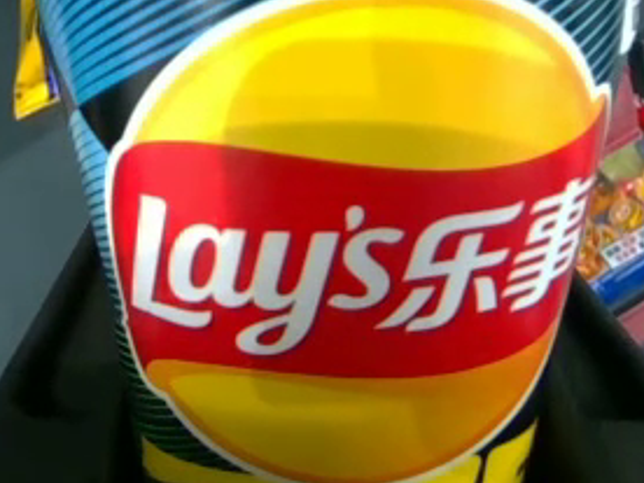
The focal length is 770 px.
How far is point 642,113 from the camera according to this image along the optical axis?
1.179 ft

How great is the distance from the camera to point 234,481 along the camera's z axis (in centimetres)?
6.9

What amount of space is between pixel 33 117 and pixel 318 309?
0.366m

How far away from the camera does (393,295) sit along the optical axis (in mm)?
59

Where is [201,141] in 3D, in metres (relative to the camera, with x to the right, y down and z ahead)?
(-0.009, -0.007, 0.054)

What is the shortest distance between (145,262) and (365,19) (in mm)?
26

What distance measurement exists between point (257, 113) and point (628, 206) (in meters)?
0.718

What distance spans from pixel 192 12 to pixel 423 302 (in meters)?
0.028

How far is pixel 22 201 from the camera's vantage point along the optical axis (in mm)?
358

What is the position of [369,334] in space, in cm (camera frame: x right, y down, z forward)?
(0.4, 0.7, 6.1)

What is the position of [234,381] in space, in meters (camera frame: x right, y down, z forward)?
(-0.007, 0.012, 0.063)

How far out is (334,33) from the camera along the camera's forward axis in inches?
1.98

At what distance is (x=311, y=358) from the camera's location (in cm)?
6.1

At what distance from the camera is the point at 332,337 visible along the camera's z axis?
0.061 metres

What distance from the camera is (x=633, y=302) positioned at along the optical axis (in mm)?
702

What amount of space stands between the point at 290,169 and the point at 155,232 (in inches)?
0.51

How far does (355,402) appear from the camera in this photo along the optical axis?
0.211 ft
